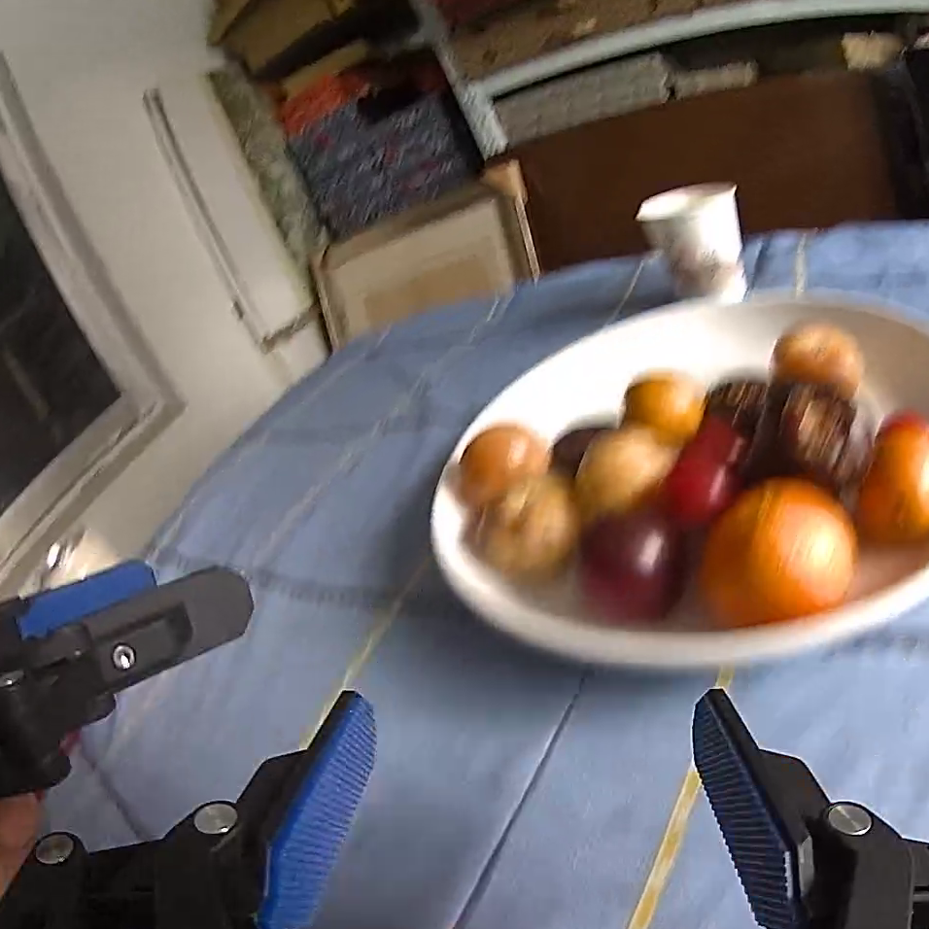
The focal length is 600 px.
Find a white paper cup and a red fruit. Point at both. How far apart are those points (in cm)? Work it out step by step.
White paper cup: pixel (691, 224), depth ~ 36.5 cm
Red fruit: pixel (632, 554), depth ~ 18.8 cm
Difference in the image plane ~ 24.1 cm
Depth difference = 36.5 - 18.8 = 17.7 cm
Total distance = sqrt(difference in the image plane**2 + depth difference**2) = sqrt(24.1**2 + 17.7**2) = 29.9 cm
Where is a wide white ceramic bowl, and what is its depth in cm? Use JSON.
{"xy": [923, 369], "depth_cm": 23.4}
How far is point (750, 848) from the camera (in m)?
0.082
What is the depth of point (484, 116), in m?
1.108
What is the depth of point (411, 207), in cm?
134.1
